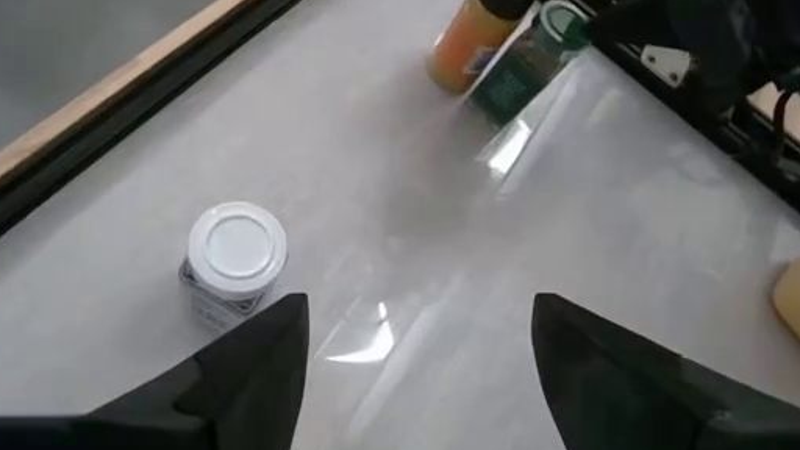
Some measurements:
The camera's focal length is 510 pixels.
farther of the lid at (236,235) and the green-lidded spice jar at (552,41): the green-lidded spice jar
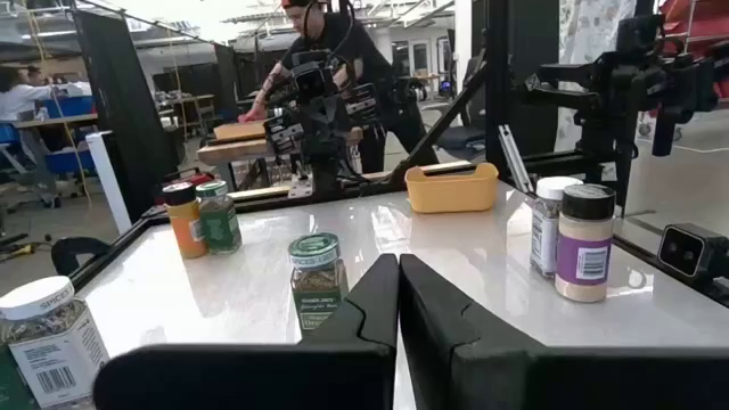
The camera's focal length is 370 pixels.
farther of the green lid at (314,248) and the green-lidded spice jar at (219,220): the green-lidded spice jar
